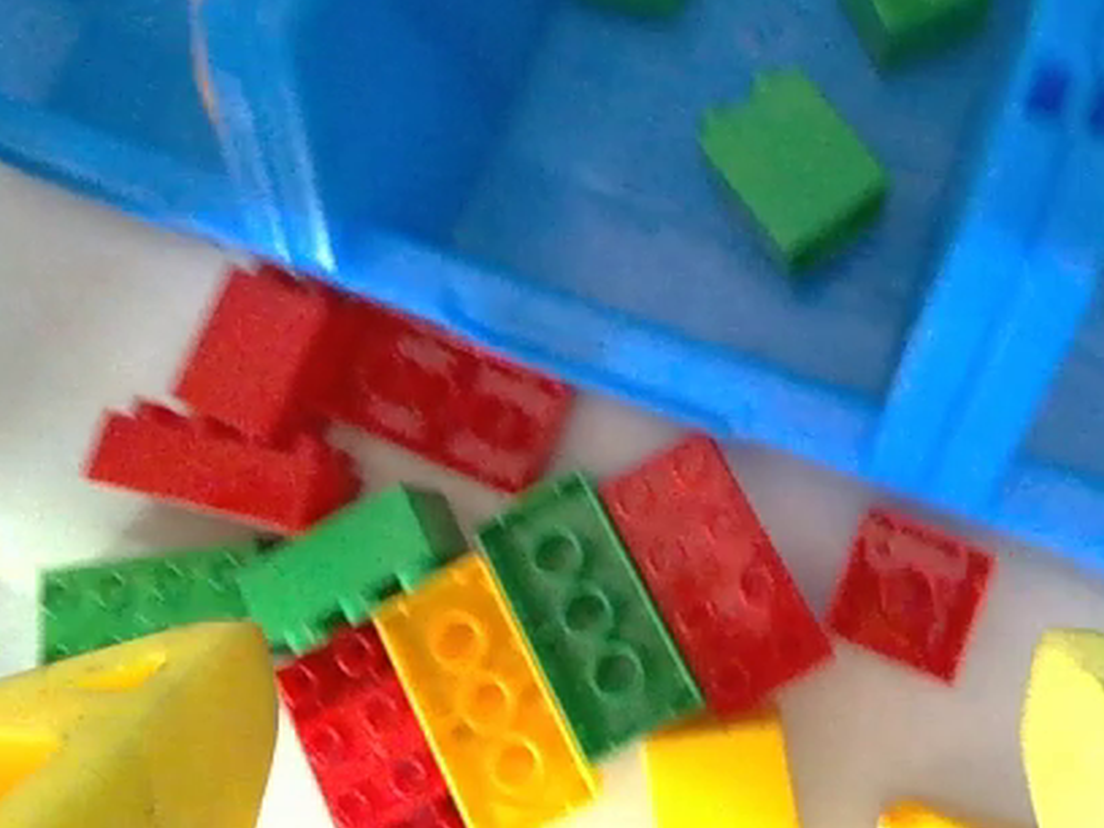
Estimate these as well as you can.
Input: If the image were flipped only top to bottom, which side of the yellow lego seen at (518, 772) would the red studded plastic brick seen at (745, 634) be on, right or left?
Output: right
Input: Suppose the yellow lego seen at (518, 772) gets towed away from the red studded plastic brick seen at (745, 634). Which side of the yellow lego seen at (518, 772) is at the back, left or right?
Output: right
